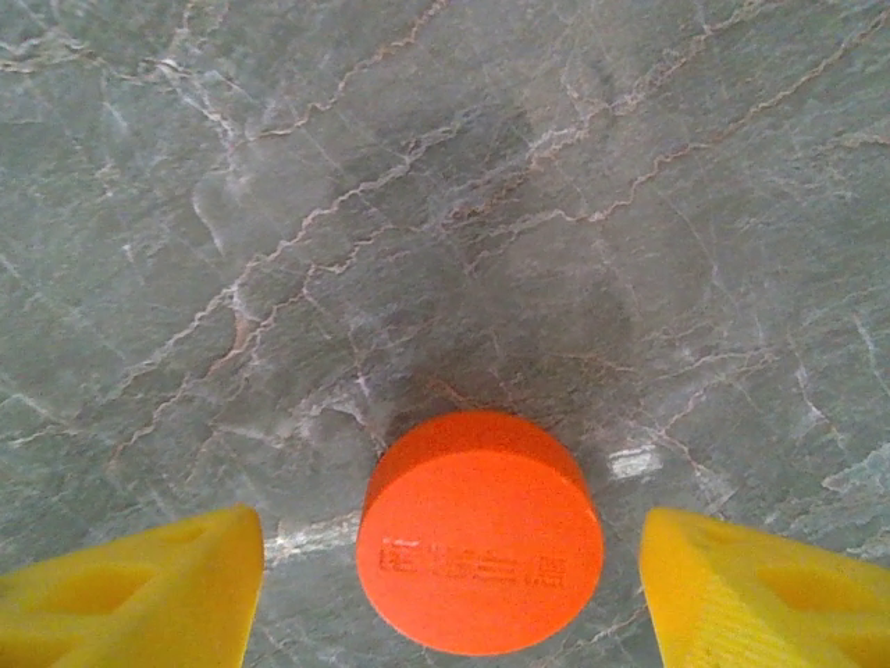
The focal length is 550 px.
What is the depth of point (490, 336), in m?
0.115
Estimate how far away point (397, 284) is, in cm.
11.2
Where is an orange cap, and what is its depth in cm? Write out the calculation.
Pixel: (479, 532)
Edge pixels: (358, 533), (602, 533)
Size in pixels = 602 - 358 = 244 px
Actual size ≈ 5.0 cm
Distance = focal length * actual size / size in pixels = 550 * 5.0 / 244 = 11.3 cm
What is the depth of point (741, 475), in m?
0.125
